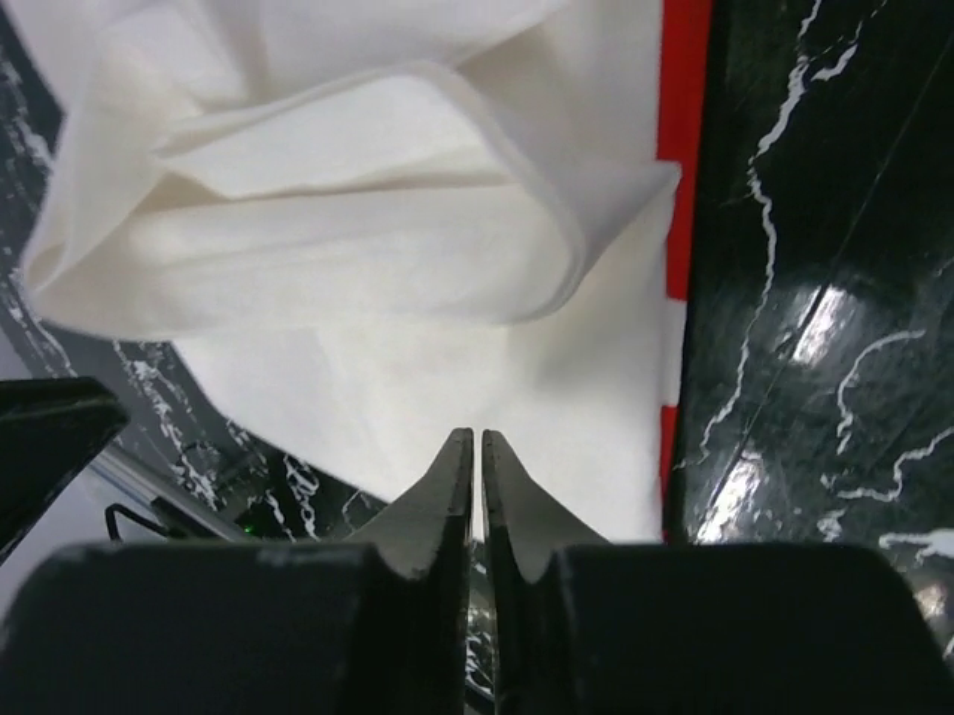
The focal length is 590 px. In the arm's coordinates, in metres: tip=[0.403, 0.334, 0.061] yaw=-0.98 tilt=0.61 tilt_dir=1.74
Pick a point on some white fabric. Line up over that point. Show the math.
White fabric: at (365, 204)
Spot straight below the gripper: (532, 378)
Gap right in the picture: about -0.048 m
Gap up in the picture: about 0.045 m
Picture right, in the arm's axes = (cos(yaw), sin(yaw)) = (cos(-0.98), sin(-0.98)) = (0.557, -0.830)
Picture up, in the arm's axes = (-sin(yaw), cos(yaw)) = (0.830, 0.557)
Move = gap right * picture right + gap up * picture up = -0.048 * (0.557, -0.830) + 0.045 * (0.830, 0.557) = (0.011, 0.065) m
Target = tip + move = (0.403, 0.334) + (0.011, 0.065) = (0.414, 0.399) m
Length of the move = sqrt(0.011^2 + 0.065^2) = 0.066 m
Lined up before the move (within 0.02 m)? 0.066 >= 0.02, so no
